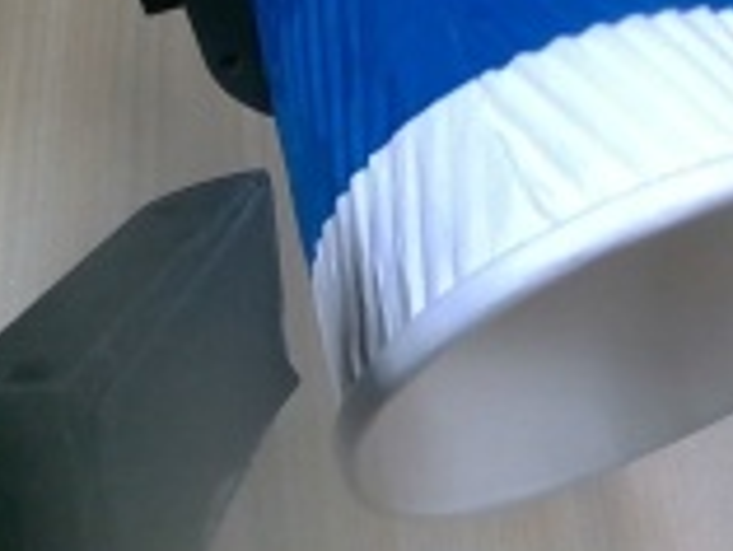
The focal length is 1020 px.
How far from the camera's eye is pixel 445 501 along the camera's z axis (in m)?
0.13

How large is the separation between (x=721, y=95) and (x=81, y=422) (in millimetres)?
58

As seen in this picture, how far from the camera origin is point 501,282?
0.09 metres

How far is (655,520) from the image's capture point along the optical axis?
0.646 ft

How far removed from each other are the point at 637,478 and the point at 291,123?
117 millimetres

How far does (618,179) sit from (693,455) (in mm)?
132

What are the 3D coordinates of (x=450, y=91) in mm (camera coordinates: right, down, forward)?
(8, -18, 97)

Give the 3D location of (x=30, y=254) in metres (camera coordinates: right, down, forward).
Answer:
(-0.072, -0.006, 0.244)

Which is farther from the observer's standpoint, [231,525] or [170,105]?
[170,105]

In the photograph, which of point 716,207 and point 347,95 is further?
point 347,95

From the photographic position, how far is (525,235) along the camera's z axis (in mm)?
86

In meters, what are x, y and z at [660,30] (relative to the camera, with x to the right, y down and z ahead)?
(0.028, -0.024, 0.093)

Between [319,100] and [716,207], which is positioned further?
[319,100]

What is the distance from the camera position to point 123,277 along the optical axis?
8.0cm

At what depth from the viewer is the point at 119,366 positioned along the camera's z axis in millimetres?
71

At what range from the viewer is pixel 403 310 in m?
0.09

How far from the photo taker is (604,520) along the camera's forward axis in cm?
19.9

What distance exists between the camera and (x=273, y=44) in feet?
0.42

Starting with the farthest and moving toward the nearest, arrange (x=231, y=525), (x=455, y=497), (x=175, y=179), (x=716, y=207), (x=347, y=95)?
(x=175, y=179)
(x=231, y=525)
(x=455, y=497)
(x=347, y=95)
(x=716, y=207)

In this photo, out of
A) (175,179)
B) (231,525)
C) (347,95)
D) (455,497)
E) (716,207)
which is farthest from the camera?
(175,179)

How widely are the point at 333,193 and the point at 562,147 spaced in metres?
0.03
